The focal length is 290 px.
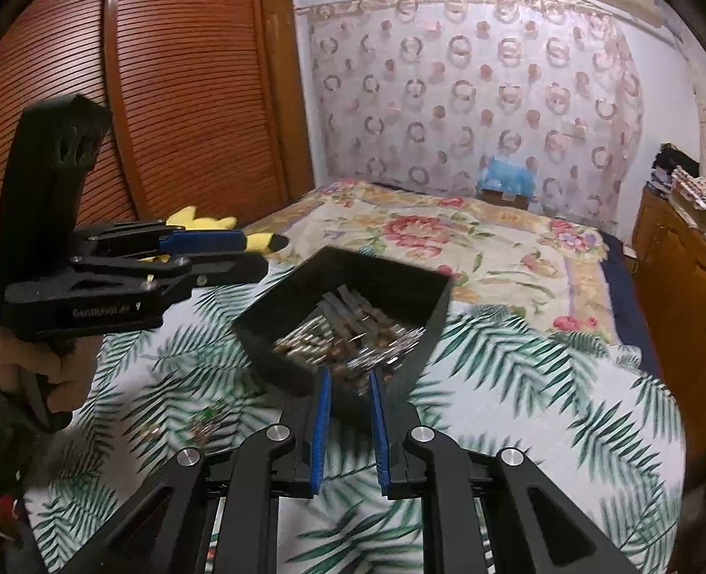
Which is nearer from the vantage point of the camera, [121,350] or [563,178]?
[121,350]

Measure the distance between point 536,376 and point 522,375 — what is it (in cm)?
1.4

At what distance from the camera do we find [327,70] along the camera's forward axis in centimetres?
177.6

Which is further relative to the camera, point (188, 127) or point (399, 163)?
point (399, 163)

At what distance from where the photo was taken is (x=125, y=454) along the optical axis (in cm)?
16.5

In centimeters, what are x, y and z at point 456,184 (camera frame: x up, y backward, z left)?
(72.2, -186.6, -72.0)

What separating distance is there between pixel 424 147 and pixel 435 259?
1.315 m

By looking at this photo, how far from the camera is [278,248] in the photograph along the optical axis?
80.5cm

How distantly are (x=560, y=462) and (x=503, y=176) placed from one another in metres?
1.887

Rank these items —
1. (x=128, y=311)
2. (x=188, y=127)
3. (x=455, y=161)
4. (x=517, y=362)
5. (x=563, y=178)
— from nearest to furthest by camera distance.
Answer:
(x=128, y=311)
(x=517, y=362)
(x=188, y=127)
(x=563, y=178)
(x=455, y=161)

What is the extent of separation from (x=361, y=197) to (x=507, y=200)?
912mm

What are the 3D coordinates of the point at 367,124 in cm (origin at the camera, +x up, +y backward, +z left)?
(119.7, -191.7, -11.2)

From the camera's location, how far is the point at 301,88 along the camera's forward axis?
189.2 cm

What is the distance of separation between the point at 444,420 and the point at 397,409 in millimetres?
117

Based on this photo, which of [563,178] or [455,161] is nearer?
[563,178]

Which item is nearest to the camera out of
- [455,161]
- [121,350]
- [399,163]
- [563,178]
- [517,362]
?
[517,362]

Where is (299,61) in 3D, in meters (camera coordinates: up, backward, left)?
(1.788, -1.778, 0.409)

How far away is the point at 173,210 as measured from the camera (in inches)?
34.82

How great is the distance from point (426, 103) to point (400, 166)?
20.66 inches

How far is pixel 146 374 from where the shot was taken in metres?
0.239

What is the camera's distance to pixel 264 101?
1098 mm

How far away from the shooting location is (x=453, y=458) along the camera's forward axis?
0.212 ft

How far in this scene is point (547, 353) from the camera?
214mm
